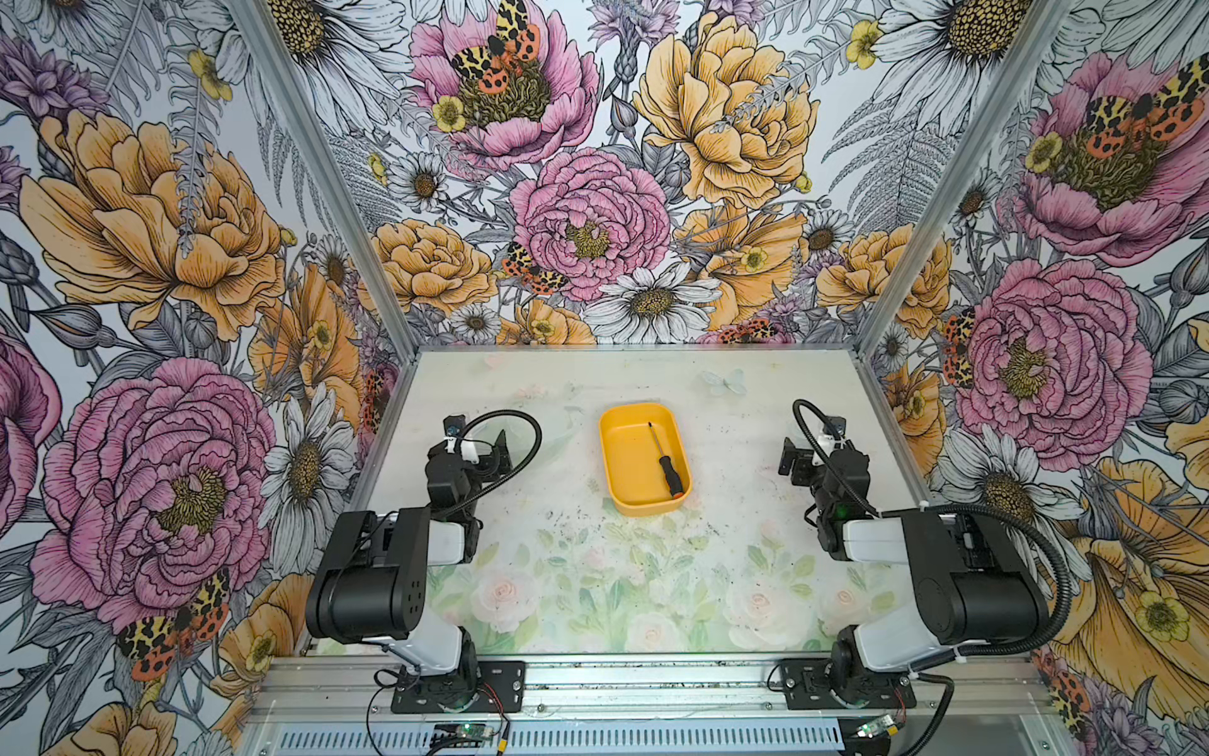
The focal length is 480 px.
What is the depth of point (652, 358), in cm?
123.3
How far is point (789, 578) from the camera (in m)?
0.868
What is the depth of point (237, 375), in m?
0.710
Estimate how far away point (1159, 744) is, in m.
0.600
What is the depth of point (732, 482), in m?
0.998
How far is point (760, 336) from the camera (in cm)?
127.5
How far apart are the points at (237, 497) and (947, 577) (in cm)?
92.1
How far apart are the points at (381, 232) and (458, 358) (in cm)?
34.4
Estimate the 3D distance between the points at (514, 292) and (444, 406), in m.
0.316
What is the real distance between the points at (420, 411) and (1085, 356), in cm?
121.8
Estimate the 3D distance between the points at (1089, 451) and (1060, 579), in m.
0.388
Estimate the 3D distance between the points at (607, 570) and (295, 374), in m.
0.655
